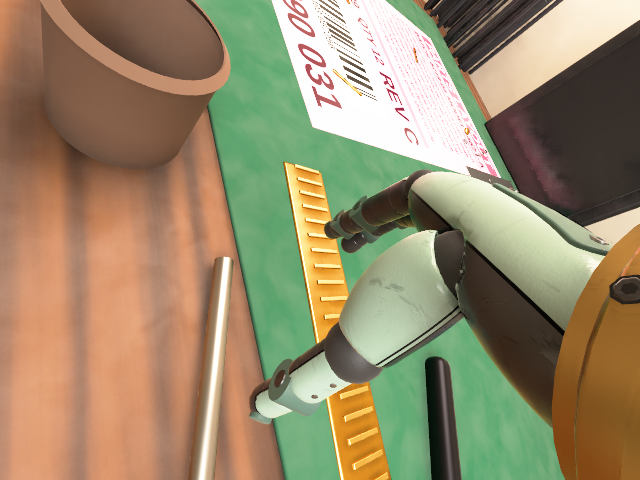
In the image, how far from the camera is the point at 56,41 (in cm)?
17.7

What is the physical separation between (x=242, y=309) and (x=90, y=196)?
5.59 inches

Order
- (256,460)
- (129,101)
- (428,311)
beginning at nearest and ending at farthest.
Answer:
(428,311) → (129,101) → (256,460)

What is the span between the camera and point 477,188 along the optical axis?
8.5 centimetres

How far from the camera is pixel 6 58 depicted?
0.232 meters

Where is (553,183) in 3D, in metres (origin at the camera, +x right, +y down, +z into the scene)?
(0.717, -0.174, 0.963)

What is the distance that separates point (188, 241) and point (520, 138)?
1134 millimetres

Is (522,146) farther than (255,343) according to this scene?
Yes

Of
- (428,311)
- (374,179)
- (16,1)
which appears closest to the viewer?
(428,311)

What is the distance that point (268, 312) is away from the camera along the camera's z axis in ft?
0.905

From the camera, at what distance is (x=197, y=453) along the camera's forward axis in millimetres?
196

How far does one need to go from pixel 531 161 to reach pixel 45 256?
3.946 ft

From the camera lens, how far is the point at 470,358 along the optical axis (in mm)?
450

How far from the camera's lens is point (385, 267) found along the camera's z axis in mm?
80

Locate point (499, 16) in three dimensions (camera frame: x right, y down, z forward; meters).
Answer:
(0.662, -0.825, 1.157)

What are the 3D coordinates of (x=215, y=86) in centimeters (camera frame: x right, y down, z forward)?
(-7.2, -10.6, 21.7)

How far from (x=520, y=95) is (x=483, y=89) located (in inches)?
6.48

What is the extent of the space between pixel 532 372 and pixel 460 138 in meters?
0.932

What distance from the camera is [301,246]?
0.329 m

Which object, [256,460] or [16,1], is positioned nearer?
[256,460]

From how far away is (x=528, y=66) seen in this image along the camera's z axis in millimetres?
1285

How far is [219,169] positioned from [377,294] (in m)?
0.273

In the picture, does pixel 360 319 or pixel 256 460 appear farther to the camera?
pixel 256 460
